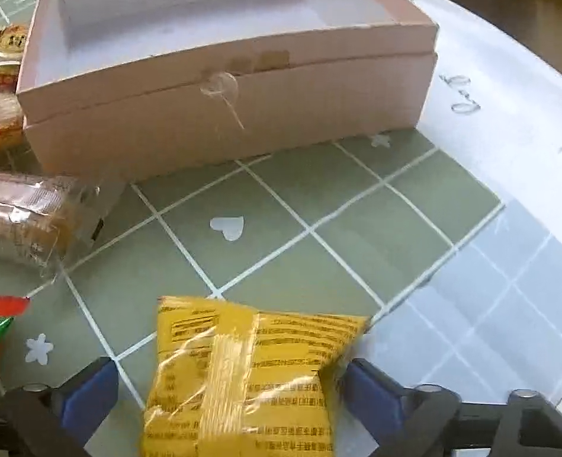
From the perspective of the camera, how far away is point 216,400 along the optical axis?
0.111 meters

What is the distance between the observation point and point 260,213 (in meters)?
0.206

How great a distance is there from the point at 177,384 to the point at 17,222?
4.31 inches

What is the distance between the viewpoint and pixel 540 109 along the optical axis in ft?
0.895

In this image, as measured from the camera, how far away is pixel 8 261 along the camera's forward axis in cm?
18.3

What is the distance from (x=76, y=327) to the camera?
16.9cm

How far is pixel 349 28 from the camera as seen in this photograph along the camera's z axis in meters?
0.186

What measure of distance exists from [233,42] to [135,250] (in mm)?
101

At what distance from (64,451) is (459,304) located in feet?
0.555

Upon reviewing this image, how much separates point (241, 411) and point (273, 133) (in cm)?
14.6

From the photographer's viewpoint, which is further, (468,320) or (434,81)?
(434,81)

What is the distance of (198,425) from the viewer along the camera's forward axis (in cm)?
10.8

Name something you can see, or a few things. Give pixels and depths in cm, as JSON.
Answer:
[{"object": "open pink box", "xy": [223, 114], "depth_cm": 19.9}, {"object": "yellow snack packet", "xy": [247, 428], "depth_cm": 10.6}]

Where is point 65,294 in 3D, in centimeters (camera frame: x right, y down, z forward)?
(-9.5, 2.9, 17.7)

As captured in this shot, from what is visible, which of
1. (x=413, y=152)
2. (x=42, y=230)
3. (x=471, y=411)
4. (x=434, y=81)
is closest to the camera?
(x=471, y=411)

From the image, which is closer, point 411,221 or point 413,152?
point 411,221

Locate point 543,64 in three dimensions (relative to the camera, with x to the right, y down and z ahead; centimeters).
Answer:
(22.0, -13.7, 30.1)

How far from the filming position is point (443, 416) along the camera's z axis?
0.079 meters
